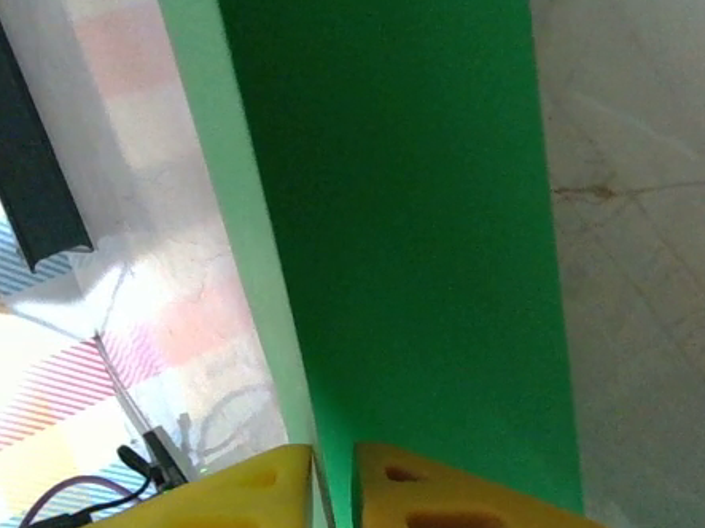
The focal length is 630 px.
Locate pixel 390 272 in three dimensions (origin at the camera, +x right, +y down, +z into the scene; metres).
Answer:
(0.005, 0.001, 0.081)

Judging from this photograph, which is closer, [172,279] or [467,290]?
[467,290]

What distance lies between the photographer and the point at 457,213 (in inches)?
3.03

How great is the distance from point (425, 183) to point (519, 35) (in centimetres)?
1.9

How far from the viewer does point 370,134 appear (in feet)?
0.240

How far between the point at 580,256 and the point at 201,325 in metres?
0.195

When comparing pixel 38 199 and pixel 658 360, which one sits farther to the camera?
pixel 38 199

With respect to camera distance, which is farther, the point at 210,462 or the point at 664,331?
the point at 210,462

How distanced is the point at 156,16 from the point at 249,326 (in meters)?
0.093

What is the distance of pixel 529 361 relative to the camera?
85mm

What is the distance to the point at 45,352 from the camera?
0.716m

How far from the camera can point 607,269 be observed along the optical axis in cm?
7.2

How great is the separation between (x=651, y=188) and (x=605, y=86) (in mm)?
11

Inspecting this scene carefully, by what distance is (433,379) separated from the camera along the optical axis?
0.087 meters

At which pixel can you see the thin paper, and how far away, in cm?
(376, 97), 7.1 cm

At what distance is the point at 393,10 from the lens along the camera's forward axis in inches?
2.64

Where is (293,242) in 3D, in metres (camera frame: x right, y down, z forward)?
(-0.007, -0.003, 0.078)

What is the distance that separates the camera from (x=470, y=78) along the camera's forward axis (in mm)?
70
